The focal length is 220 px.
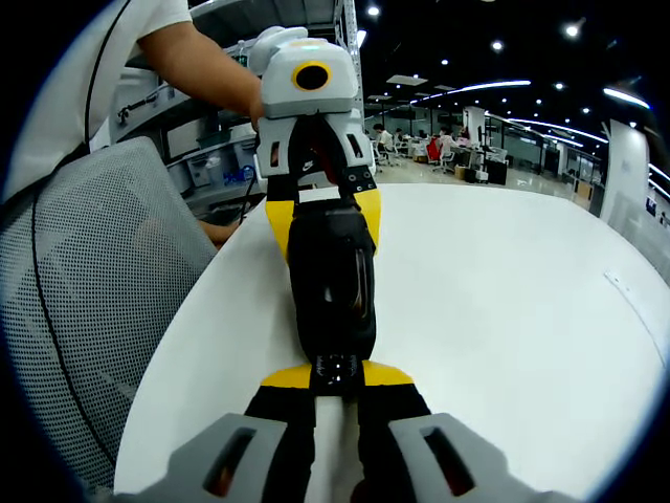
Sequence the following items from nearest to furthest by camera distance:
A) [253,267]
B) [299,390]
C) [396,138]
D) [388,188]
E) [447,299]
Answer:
[299,390] < [447,299] < [253,267] < [388,188] < [396,138]

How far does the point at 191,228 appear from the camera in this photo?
0.789 feet

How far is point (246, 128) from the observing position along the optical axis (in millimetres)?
2129

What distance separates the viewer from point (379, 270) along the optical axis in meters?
0.21

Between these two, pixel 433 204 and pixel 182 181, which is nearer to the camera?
pixel 433 204

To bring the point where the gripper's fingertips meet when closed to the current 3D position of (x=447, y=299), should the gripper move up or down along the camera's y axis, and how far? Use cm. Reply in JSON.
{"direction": "up", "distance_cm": 2.7}

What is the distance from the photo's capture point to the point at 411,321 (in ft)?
0.51

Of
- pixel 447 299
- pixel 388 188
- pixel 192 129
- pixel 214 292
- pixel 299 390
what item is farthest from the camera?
pixel 192 129

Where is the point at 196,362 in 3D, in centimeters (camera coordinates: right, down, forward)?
(-10.7, 7.7, 12.6)

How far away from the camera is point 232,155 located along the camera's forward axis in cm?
108.2

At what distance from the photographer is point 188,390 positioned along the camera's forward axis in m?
0.10

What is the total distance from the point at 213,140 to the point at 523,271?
63.73 inches

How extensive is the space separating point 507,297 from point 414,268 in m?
0.10

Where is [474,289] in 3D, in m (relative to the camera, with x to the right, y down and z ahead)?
(0.126, 0.029, 0.178)

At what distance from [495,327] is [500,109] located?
6.85m

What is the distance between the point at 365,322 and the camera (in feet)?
0.37

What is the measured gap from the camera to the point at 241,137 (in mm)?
1028

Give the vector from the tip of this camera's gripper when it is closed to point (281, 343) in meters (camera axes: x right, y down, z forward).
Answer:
(-0.046, -0.001, 0.020)

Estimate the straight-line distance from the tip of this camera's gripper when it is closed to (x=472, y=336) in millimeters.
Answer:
94

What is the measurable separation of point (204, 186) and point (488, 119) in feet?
21.11

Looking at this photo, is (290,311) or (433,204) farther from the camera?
(433,204)

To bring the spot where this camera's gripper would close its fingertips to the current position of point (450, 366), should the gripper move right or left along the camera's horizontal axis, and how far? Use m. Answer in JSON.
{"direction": "right", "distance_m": 0.068}

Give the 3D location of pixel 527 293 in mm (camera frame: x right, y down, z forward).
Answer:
(187, 36, 160)

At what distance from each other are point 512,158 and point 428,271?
21.467ft

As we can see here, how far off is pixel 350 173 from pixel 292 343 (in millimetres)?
133

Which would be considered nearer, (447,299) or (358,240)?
(358,240)

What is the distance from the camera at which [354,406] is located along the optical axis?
0.10m
